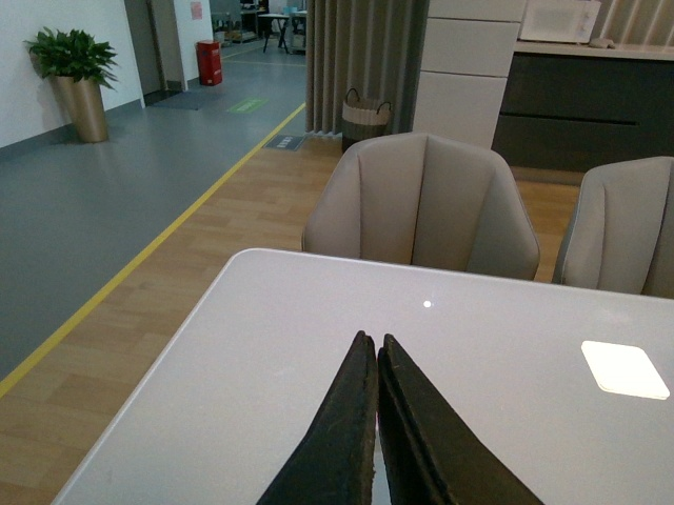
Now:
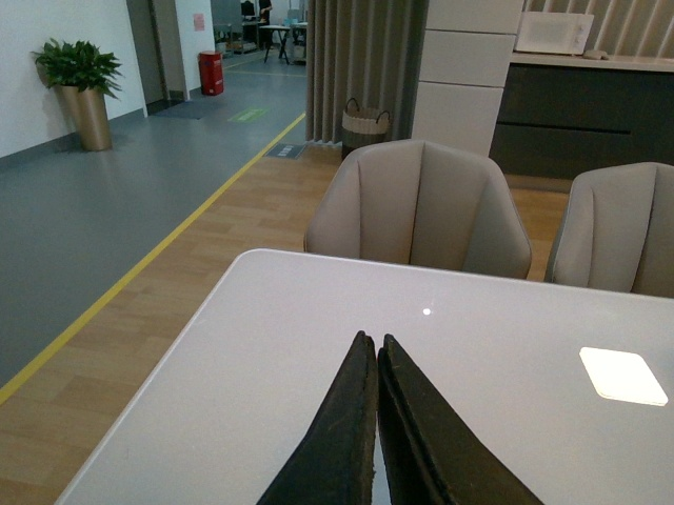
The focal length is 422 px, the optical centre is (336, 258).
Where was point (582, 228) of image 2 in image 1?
[593, 226]
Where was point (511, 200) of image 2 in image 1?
[518, 196]
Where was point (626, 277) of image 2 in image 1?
[637, 276]
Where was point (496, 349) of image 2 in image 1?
[504, 356]
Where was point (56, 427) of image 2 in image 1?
[51, 427]
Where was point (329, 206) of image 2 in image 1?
[327, 203]
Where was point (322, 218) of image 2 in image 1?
[321, 215]
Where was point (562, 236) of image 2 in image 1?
[572, 233]
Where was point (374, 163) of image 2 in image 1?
[375, 157]
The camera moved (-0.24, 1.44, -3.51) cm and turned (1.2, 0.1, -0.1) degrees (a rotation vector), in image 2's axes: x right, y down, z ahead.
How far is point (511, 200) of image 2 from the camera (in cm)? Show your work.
Match in image 1: (518, 196)
Lens distortion: small
Corrected for the turn = (518, 196) rotated by (-1.2, -0.1, 0.1) degrees = (517, 205)
Disparity in x = 517 - 511 = 6 px, too small to triangulate
Estimated depth: about 86.9 cm
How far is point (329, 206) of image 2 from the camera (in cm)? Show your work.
Match in image 1: (327, 203)
Lens distortion: small
Corrected for the turn = (327, 203) rotated by (-1.2, -0.1, 0.1) degrees = (326, 212)
Disparity in y = 212 - 206 = 6 px, too small to triangulate
Estimated depth: about 89.0 cm
